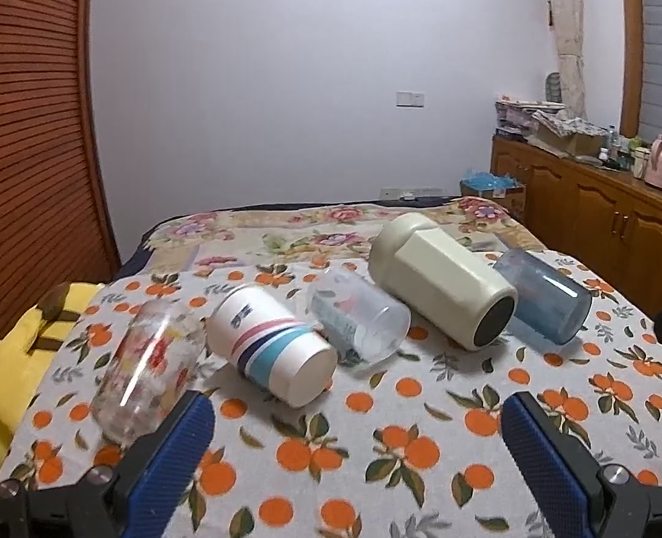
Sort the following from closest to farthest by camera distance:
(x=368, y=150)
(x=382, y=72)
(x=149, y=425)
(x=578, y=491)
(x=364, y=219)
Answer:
(x=578, y=491), (x=149, y=425), (x=364, y=219), (x=382, y=72), (x=368, y=150)

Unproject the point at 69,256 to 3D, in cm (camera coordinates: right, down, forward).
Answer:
(-76.4, -4.9, 89.8)

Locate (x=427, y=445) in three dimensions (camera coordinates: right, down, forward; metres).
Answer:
(0.065, 0.121, 0.230)

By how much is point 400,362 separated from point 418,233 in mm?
123

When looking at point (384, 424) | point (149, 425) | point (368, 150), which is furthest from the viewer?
point (368, 150)

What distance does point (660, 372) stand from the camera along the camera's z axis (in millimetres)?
261

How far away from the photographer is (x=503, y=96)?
2090 mm

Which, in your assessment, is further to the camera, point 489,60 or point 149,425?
point 489,60

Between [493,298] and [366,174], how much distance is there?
6.765 feet

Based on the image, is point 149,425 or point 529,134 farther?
point 529,134

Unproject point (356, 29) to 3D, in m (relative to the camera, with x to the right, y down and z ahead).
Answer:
(0.117, -1.373, 1.829)

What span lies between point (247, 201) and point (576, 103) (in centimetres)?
208.2

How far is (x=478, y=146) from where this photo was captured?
2242mm

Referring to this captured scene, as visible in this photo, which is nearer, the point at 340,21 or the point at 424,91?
the point at 340,21

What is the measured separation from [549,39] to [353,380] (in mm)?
2754

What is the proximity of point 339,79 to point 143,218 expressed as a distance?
1.451 m

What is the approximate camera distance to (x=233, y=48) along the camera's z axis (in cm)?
178.8

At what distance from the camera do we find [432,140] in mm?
2195

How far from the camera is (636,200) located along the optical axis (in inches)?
44.68

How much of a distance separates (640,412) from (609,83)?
2170 mm

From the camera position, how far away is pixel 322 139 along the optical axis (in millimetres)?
2117

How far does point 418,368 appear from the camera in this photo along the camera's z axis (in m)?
0.302

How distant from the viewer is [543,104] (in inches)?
71.53
